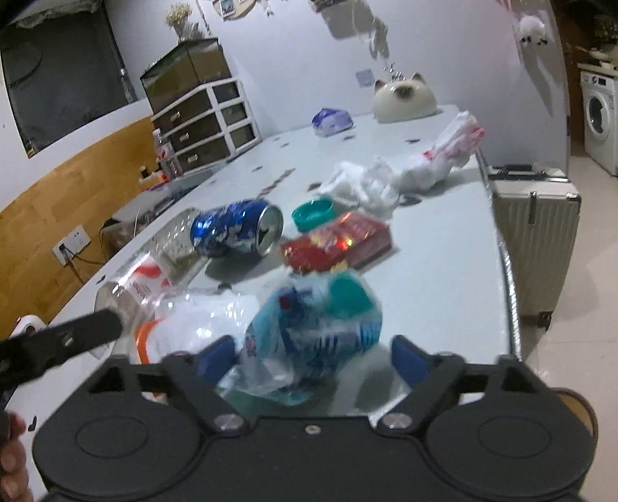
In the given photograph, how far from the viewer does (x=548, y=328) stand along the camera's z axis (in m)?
0.800

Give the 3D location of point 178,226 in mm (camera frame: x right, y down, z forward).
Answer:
(-168, -51, 321)

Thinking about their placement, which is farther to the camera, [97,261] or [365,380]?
[97,261]

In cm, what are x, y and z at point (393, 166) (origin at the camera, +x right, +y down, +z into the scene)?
(9.4, -12.3, 32.1)

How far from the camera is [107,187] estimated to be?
3.168ft

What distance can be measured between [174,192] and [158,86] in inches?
17.60

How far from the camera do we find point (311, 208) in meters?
0.337

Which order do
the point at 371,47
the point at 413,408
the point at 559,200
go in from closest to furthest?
1. the point at 413,408
2. the point at 559,200
3. the point at 371,47

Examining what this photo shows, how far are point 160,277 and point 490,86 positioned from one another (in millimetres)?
956

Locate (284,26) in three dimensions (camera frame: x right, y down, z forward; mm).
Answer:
(-108, -829, 721)

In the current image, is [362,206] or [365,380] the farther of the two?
[362,206]

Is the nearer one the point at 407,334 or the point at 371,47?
the point at 407,334

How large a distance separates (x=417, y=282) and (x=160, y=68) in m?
1.143

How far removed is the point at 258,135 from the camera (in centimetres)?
103.3

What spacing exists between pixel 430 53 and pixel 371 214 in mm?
732

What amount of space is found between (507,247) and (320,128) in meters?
0.647

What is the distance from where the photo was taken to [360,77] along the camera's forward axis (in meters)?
0.777

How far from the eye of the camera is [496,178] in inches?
27.51

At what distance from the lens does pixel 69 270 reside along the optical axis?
2.732ft

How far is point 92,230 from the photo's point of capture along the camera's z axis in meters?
0.917

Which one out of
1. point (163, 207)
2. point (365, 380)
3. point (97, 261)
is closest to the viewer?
point (365, 380)

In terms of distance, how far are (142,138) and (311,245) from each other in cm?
132.5

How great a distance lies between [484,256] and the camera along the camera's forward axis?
7.92 inches
